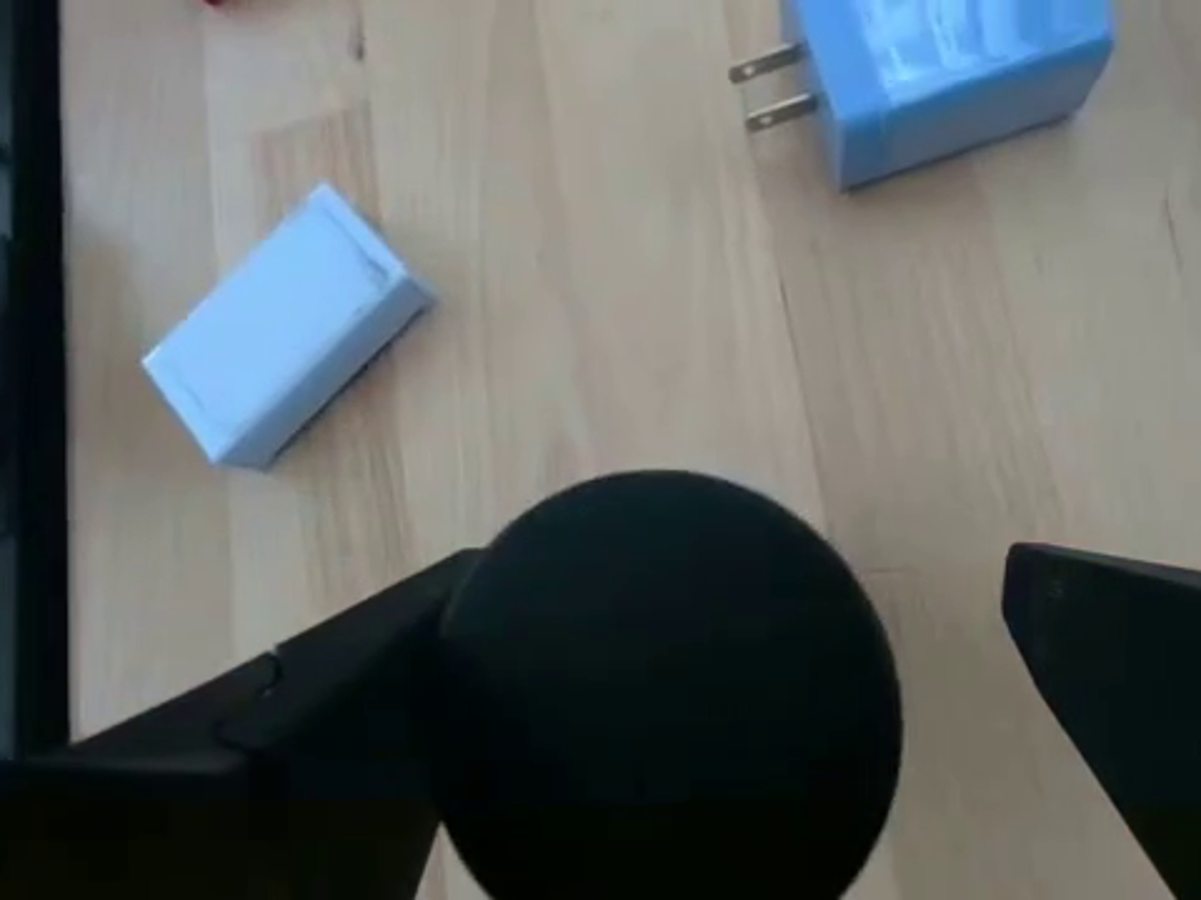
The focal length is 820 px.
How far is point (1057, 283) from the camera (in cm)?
17.4
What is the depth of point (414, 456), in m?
0.192
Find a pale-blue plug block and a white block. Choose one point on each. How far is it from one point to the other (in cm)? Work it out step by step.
Pale-blue plug block: at (952, 73), depth ≈ 15.7 cm
White block: at (283, 326), depth ≈ 18.3 cm
Offset in the image plane ≈ 14.9 cm
Depth offset = 18.3 - 15.7 = 2.6 cm
Total distance = sqrt(offset in the image plane^2 + depth offset^2) = sqrt(14.9^2 + 2.6^2) = 15.1 cm
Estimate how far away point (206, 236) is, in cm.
21.2
